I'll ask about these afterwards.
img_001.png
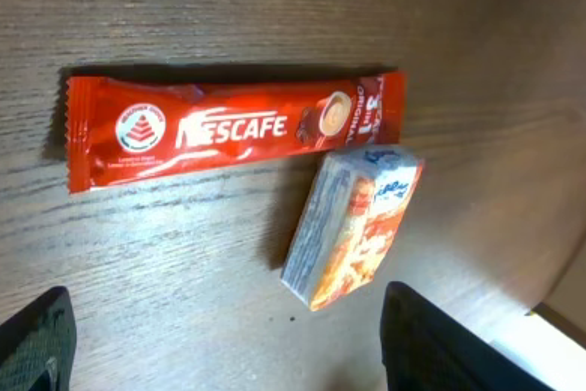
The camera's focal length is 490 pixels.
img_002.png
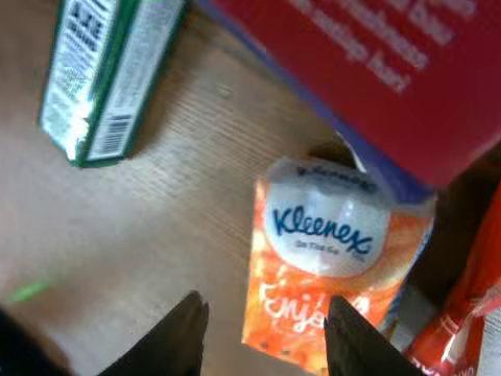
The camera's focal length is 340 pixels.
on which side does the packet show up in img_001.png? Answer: Left.
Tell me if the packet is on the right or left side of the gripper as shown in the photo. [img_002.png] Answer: Right.
